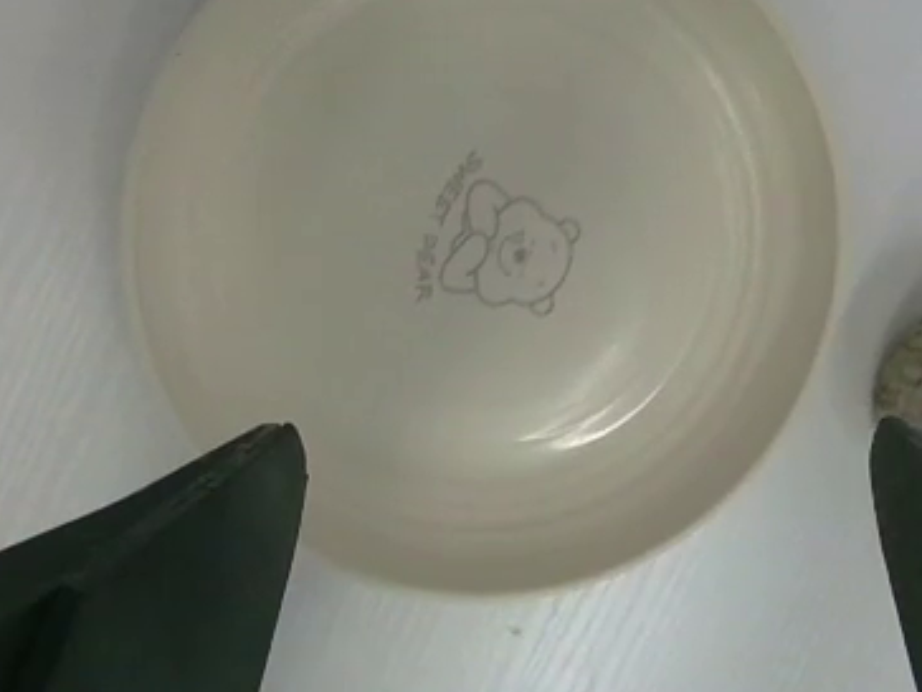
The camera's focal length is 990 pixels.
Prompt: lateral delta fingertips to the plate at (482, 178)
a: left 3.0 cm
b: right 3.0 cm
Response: a: left 3.0 cm

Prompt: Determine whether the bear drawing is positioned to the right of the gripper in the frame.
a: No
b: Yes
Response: a: No

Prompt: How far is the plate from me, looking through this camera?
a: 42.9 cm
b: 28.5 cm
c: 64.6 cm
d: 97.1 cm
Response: b: 28.5 cm

